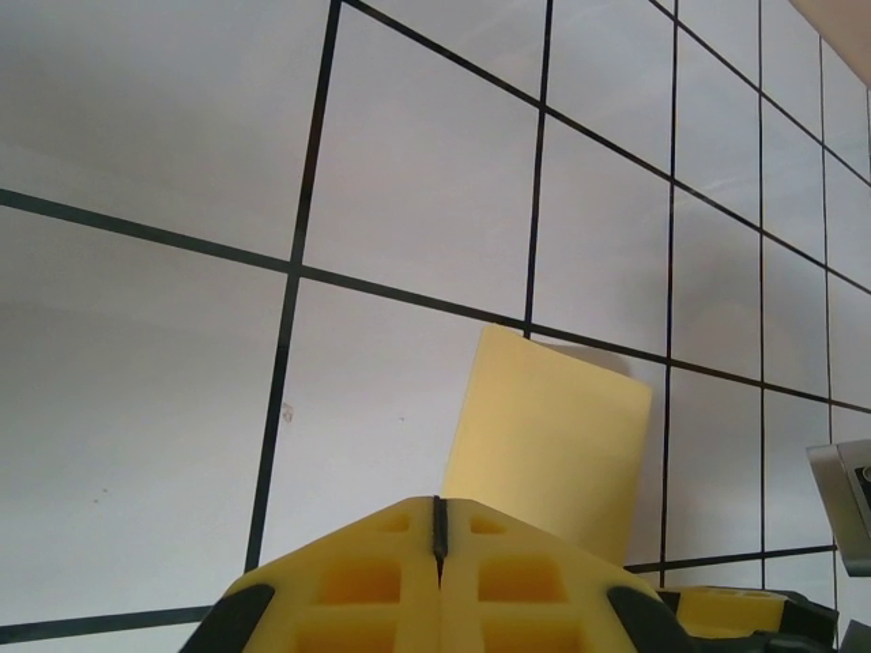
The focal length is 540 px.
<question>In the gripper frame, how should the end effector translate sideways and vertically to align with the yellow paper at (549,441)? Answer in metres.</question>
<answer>Aligning the claw with the yellow paper at (549,441) in the gripper's frame takes 0.046 m right and 0.068 m down.</answer>
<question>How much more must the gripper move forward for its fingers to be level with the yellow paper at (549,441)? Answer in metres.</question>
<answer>Projected onto the approach axis, the distance from the fingertips to the yellow paper comes to 0.111 m.</answer>
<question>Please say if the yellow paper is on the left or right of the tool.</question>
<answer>Relative to my fingers, the yellow paper is on my right.</answer>
